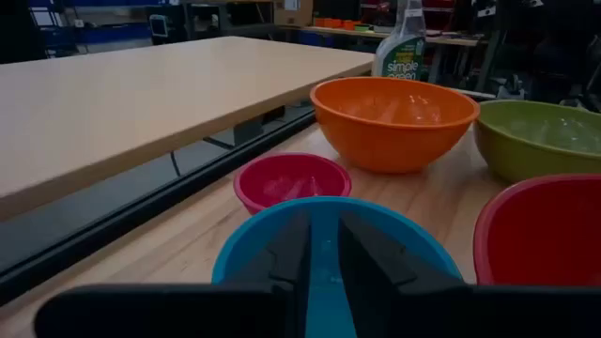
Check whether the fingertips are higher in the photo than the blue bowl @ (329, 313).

Yes.

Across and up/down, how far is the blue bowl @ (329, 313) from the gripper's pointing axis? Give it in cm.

Shift 1.0 cm right and 12.5 cm down.

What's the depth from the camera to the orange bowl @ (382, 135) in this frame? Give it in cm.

It's roughly 34.4 cm from the lens.

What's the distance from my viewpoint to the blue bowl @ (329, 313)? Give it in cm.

Approximately 23.2 cm.

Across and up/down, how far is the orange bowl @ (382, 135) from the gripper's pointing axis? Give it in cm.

Move 7.9 cm right and 2.3 cm down.

